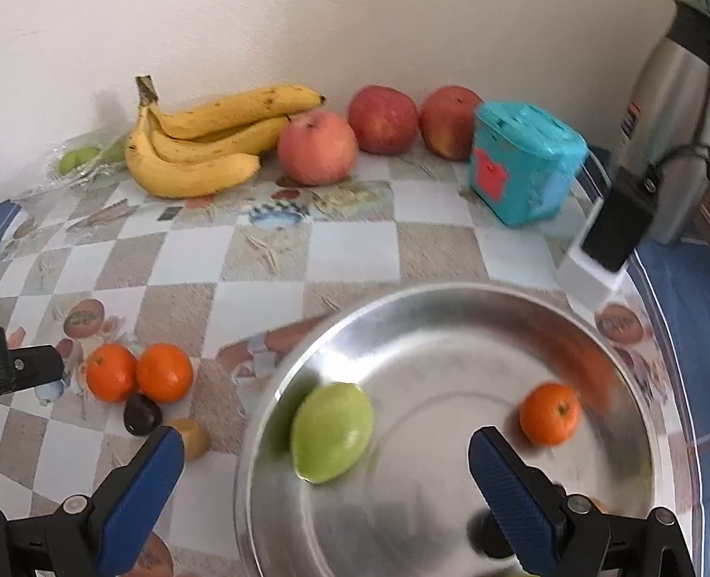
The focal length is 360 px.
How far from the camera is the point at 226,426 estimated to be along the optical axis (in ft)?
0.615

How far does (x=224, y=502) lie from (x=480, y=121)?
12.57 inches

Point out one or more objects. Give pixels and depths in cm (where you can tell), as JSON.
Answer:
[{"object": "green fruit", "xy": [333, 433], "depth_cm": 15.3}, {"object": "steel bowl", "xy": [442, 326], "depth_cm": 21.1}, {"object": "kettle", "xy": [685, 123]}]

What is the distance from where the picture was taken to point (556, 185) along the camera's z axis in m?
0.248

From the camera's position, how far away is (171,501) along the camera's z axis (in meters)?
0.157

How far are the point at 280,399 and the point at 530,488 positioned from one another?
4.99 inches

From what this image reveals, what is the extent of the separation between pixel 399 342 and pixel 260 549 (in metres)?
0.137

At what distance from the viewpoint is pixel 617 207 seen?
183 mm

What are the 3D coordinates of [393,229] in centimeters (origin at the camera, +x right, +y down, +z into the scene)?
(3.1, -4.7, 27.8)

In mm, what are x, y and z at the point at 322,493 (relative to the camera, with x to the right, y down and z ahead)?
(-16, 106, 163)

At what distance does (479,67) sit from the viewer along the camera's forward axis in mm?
345

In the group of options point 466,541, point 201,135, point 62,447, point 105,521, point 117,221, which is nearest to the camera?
point 105,521

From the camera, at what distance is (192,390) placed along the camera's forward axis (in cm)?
20.2

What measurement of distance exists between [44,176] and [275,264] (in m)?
0.446

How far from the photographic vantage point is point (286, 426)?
16.7 cm

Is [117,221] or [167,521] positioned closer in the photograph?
[167,521]

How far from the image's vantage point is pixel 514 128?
0.745ft
